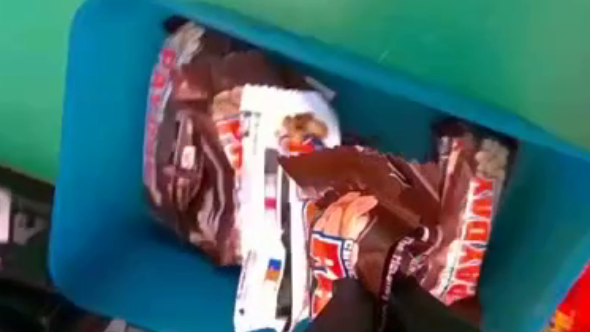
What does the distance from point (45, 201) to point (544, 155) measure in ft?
0.747

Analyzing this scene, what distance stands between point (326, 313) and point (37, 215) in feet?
0.683

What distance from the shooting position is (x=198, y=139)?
0.684 feet

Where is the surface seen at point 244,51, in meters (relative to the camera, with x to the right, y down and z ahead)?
(-0.019, -0.044, 0.204)

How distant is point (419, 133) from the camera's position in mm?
228

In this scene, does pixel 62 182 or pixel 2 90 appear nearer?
pixel 62 182

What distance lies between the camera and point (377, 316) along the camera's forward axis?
8.8 cm

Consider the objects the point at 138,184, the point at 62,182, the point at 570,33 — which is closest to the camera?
the point at 62,182

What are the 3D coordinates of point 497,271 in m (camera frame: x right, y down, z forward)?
(0.086, 0.045, 0.213)

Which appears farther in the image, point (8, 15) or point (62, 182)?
point (8, 15)

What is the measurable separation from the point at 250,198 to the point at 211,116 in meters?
0.036

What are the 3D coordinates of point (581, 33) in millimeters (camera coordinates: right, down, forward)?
(116, -53, 209)

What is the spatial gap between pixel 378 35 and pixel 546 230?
104 mm

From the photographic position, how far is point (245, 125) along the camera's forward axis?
7.60 inches

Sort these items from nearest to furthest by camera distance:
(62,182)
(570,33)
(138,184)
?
1. (62,182)
2. (570,33)
3. (138,184)

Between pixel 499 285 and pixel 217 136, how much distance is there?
0.428ft

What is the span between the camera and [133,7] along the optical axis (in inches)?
7.37

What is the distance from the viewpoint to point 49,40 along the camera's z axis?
24.2 cm

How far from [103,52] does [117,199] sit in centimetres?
7.0

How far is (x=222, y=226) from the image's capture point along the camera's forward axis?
214 mm

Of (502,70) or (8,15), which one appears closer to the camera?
(502,70)

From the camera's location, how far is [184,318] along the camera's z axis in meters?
0.216

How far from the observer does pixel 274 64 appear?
20.1 cm
